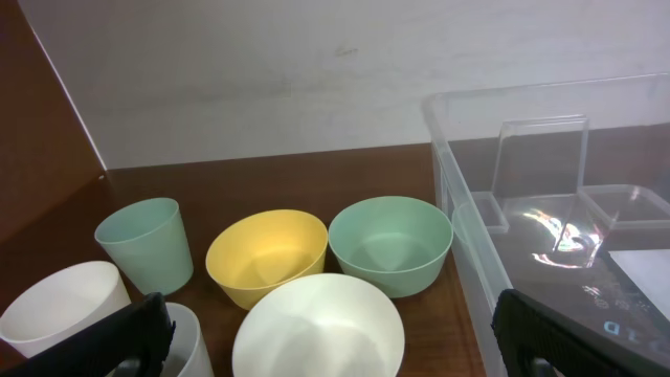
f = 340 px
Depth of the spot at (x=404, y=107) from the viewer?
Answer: Its depth is about 23.0 in.
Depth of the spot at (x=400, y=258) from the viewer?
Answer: Its depth is about 14.1 in.
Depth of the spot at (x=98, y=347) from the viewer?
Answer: Its depth is about 2.7 in.
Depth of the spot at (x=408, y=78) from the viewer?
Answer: Its depth is about 22.1 in.
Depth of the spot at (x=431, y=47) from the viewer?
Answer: Its depth is about 21.1 in.
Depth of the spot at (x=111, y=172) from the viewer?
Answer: Its depth is about 27.0 in.
